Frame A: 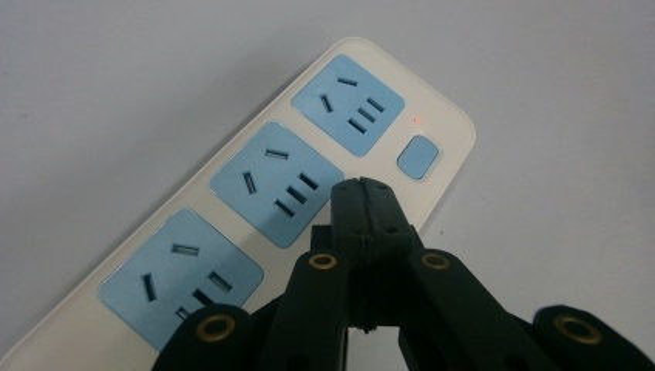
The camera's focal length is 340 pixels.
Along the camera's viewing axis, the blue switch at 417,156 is 12.9 centimetres out.
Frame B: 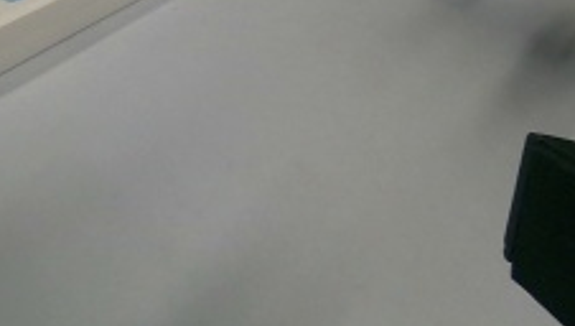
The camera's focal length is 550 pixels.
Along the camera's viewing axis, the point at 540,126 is 33.5 centimetres out.
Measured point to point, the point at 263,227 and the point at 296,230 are 1.4 centimetres apart.
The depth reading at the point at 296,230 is 23.5 centimetres.
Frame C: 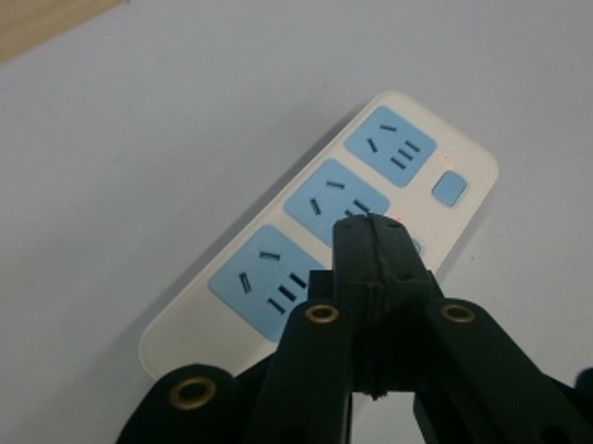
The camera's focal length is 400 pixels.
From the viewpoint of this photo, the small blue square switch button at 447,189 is 17.8 centimetres away.
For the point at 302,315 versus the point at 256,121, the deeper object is the point at 256,121.
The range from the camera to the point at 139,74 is 22.3 centimetres.
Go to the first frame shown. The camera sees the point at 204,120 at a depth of 14.8 centimetres.
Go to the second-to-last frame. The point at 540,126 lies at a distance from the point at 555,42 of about 9.7 centimetres.
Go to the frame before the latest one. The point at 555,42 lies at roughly 40.0 centimetres from the camera.
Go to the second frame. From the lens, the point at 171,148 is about 23.8 centimetres away.
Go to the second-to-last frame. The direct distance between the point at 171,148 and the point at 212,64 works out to 6.1 centimetres.
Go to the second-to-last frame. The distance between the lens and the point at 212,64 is 27.8 centimetres.
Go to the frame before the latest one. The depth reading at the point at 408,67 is 32.9 centimetres.
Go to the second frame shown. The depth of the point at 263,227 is 23.0 centimetres.
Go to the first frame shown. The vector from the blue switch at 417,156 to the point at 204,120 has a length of 9.3 centimetres.
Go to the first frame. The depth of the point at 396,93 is 13.5 centimetres.
